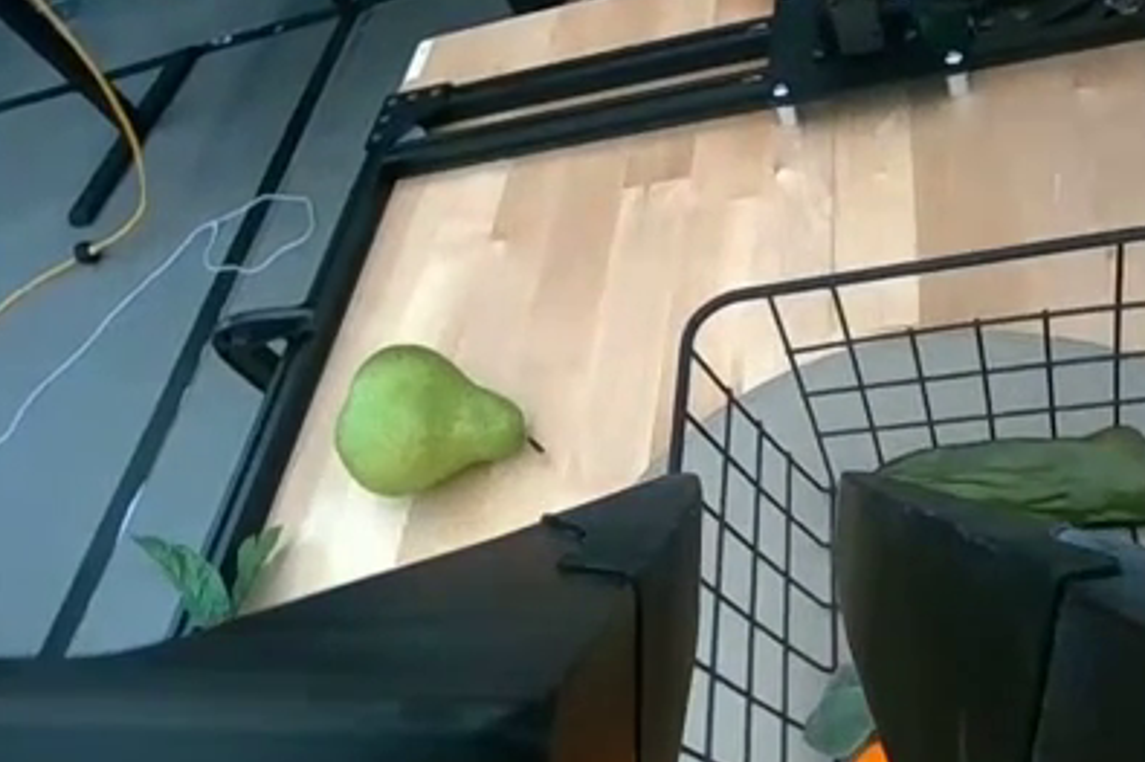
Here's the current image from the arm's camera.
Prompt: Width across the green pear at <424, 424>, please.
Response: 0.085 m

